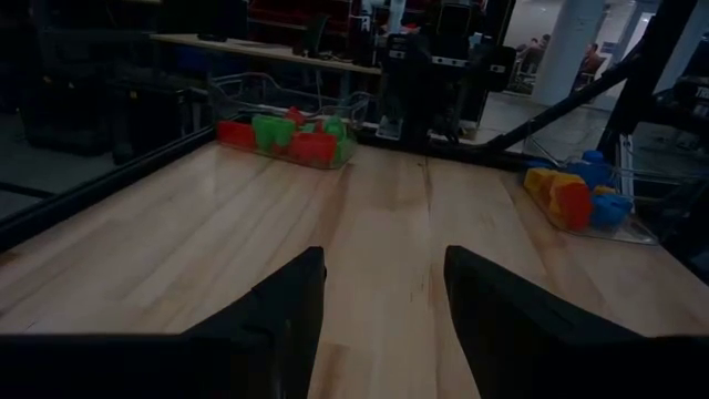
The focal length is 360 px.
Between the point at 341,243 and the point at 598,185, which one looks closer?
the point at 341,243

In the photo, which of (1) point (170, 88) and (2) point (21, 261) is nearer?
(2) point (21, 261)

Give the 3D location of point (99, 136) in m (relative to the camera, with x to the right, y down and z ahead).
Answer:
(-1.839, -0.470, 2.532)

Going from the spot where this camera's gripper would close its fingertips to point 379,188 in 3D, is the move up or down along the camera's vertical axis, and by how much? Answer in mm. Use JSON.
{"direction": "up", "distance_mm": 40}

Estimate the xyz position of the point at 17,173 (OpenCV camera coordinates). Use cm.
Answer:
(-203.3, -17.5, 212.4)

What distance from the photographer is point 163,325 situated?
0.884 feet

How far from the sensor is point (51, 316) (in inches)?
10.32

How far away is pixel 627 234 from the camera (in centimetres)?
51.8

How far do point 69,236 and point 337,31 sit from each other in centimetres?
414.4

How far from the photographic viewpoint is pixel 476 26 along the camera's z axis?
0.527 meters

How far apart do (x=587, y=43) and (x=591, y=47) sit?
0.046m

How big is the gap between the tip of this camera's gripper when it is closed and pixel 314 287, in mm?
31

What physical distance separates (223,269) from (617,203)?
54.7 centimetres

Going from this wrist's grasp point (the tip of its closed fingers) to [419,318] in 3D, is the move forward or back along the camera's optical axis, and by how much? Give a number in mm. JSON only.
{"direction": "forward", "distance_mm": 202}

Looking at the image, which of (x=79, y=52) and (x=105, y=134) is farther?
(x=79, y=52)

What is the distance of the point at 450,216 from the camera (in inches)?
19.46

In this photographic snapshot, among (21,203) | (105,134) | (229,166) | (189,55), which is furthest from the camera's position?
(189,55)

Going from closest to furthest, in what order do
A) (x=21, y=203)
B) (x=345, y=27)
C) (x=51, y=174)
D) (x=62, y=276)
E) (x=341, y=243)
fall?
(x=62, y=276), (x=341, y=243), (x=21, y=203), (x=51, y=174), (x=345, y=27)

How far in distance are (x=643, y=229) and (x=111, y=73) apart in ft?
10.441

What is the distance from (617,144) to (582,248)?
0.316 m

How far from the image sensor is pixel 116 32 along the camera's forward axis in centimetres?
303.9

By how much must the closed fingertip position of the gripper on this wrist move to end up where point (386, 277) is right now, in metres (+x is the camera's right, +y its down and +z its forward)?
(0.019, 0.055, 0.246)

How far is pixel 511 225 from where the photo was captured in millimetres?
496

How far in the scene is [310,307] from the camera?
0.280ft

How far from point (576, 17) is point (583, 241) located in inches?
154.89

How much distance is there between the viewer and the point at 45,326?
25.4cm

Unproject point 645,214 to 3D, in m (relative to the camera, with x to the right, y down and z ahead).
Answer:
(0.471, 0.019, 0.580)
